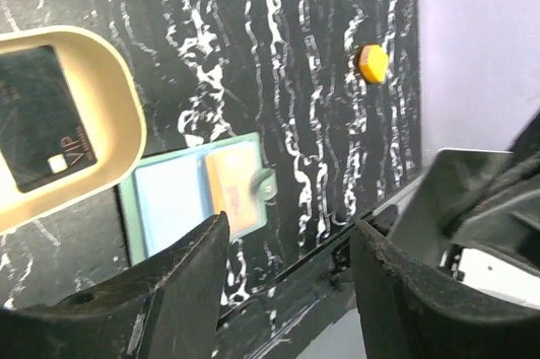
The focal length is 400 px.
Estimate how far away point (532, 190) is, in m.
0.181
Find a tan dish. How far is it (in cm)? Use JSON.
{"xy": [94, 71], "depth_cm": 26.9}
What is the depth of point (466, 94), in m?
0.747
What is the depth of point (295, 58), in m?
0.461
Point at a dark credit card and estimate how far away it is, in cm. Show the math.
Position in the image: (22, 95)
Edge pixels: (6, 54), (55, 180)
Size in pixels = √((55 - 6)² + (180 - 54)²) = 135 px
True size ≈ 8.3 cm
Distance = focal length · true size / size in pixels = 400 · 8.3 / 135 = 24.6 cm
